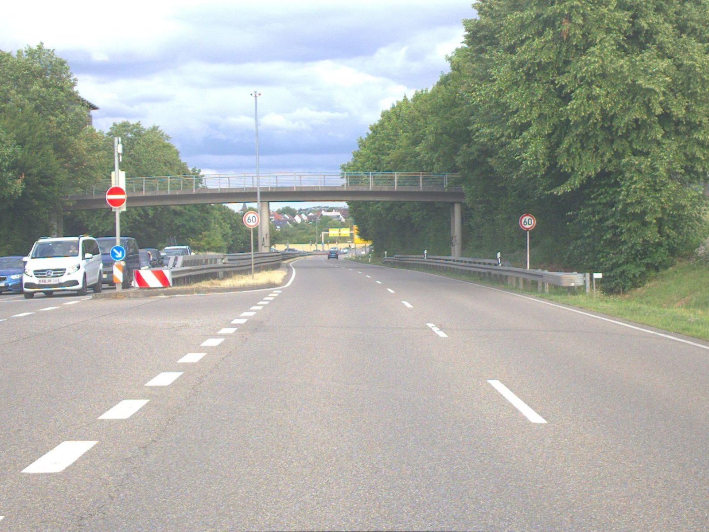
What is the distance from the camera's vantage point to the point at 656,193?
1806 inches

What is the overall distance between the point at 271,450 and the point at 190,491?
1.88m

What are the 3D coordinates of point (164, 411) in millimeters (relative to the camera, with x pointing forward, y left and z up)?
(13731, 1722, -1303)

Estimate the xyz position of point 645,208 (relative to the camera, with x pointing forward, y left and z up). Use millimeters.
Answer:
(46425, -8904, 1760)

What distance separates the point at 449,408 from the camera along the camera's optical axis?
13977 mm

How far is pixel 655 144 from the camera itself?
4641cm

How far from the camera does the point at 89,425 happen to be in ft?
41.3

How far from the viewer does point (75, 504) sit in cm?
876

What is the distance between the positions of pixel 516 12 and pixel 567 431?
1620 inches

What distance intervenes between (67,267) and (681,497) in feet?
129

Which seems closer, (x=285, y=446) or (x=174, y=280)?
(x=285, y=446)

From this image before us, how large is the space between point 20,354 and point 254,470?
11408mm

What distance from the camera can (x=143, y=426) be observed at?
12.6m

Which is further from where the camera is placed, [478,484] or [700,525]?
[478,484]

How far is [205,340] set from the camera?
23.6 metres

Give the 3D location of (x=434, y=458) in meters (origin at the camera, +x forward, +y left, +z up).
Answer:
(10.73, -0.56, -1.35)

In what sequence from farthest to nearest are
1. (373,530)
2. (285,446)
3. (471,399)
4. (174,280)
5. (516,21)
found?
(516,21)
(174,280)
(471,399)
(285,446)
(373,530)

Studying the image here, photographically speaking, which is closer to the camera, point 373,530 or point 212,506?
point 373,530

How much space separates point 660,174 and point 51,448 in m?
36.6

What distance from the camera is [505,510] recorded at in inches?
343

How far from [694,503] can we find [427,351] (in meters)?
12.4

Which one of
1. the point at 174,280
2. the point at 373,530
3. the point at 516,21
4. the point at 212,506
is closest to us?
the point at 373,530

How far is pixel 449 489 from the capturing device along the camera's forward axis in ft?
31.1
